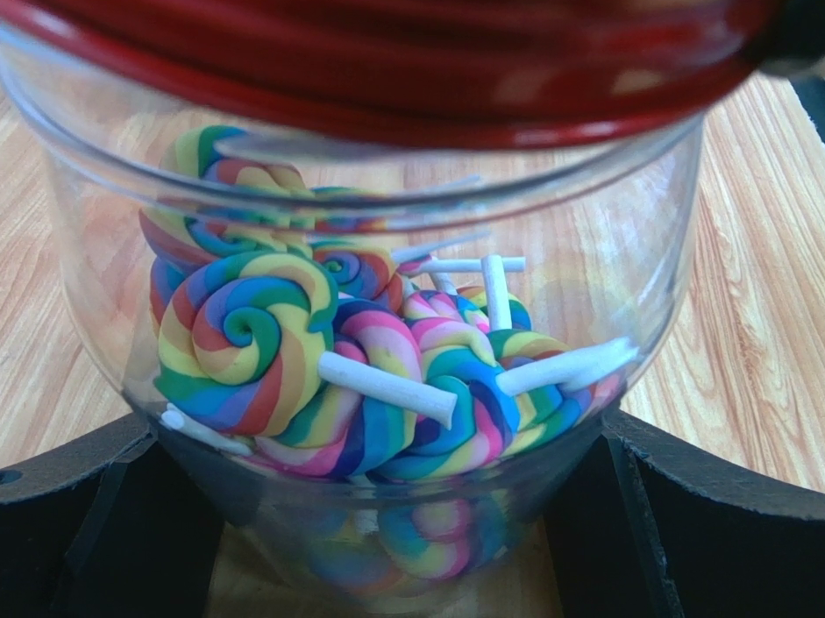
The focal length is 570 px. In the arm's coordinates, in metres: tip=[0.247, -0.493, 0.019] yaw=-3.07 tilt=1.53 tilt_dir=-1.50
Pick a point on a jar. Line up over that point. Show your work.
Jar: pixel (374, 314)
Going straight down, the gripper lands at: (385, 393)
Offset right in the picture ≈ -0.001 m
Offset up in the picture ≈ -0.031 m, after correcting for the viewing angle (in raw pixels, the point is above the landing spot)
Picture right, in the arm's axes = (cos(yaw), sin(yaw)) = (cos(-3.07), sin(-3.07)) = (-0.997, -0.072)
Picture up, in the arm's axes = (-sin(yaw), cos(yaw)) = (0.072, -0.997)
Move = offset right * picture right + offset up * picture up = -0.001 * (-0.997, -0.072) + (-0.031) * (0.072, -0.997) = (-0.001, 0.031) m
New position = tip + move = (0.247, -0.493) + (-0.001, 0.031) = (0.246, -0.462) m
Length of the move = sqrt((-0.001)^2 + 0.031^2) = 0.031 m
Already lined up (within 0.02 m)? 0.031 >= 0.02, so no
